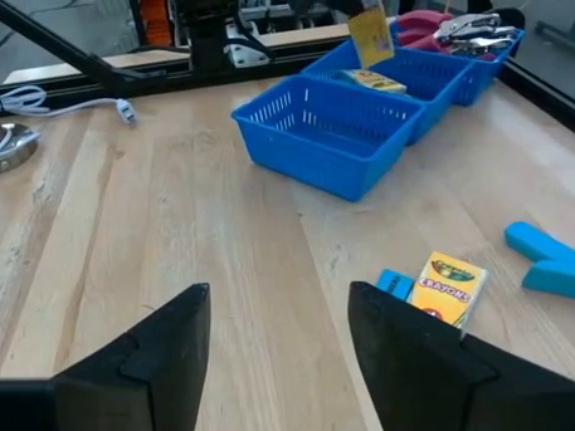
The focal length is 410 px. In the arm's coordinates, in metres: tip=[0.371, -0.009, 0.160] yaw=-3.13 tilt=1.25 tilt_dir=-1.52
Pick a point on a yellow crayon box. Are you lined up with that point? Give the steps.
Yellow crayon box: at (448, 284)
Going straight down, the gripper lands: below the image
Offset right in the image ≈ 0.116 m
Offset up in the image ≈ 0.119 m
Image right, in the arm's axes = (cos(yaw), sin(yaw)) = (cos(-3.13), sin(-3.13)) = (-1.000, -0.012)
Image up, in the arm's axes = (-sin(yaw), cos(yaw)) = (0.012, -1.000)
Move = offset right · image right + offset up · image up = 0.116 · (-1.000, -0.012) + 0.119 · (0.012, -1.000) = (-0.115, -0.120) m
New position = tip + move = (0.371, -0.009) + (-0.115, -0.120) = (0.256, -0.129) m
Length of the move = √((-0.115)² + (-0.120)²) = 0.166 m
Lined up (within 0.02 m)? 0.166 ≥ 0.02, so no
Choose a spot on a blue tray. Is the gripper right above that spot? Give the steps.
Blue tray: at (326, 130)
Going straight down, the gripper lands: below the image
Offset right in the image ≈ 0.071 m
Offset up in the image ≈ 0.358 m
Image right, in the arm's axes = (cos(yaw), sin(yaw)) = (cos(-3.13), sin(-3.13)) = (-1.000, -0.012)
Image up, in the arm's axes = (-sin(yaw), cos(yaw)) = (0.012, -1.000)
Move = offset right · image right + offset up · image up = 0.071 · (-1.000, -0.012) + 0.358 · (0.012, -1.000) = (-0.067, -0.359) m
New position = tip + move = (0.371, -0.009) + (-0.067, -0.359) = (0.304, -0.368) m
Length of the move = √((-0.067)² + (-0.359)²) = 0.365 m
Lined up (within 0.02 m)? 0.365 ≥ 0.02, so no
